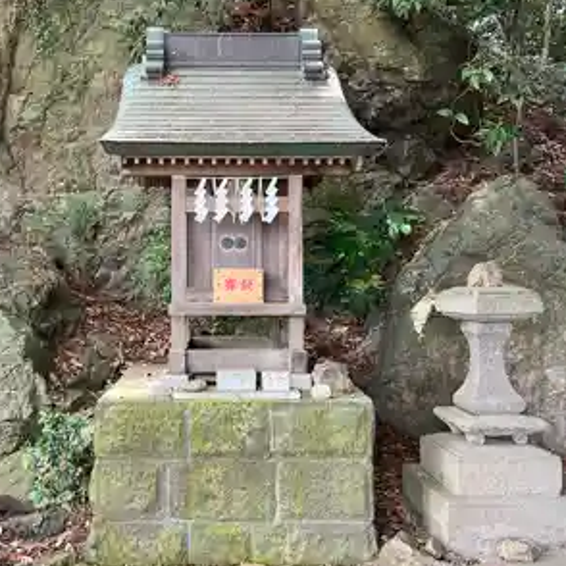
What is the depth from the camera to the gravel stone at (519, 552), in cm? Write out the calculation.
Opposite edges: (496, 551), (540, 551)
True span across the view ~ 29.8 cm
Span in the image = 540 - 496 = 44 px
Focal length ~ 700 px
Depth = focal length * true span / span in the image = 700 * 29.8 / 44 = 474.1 cm
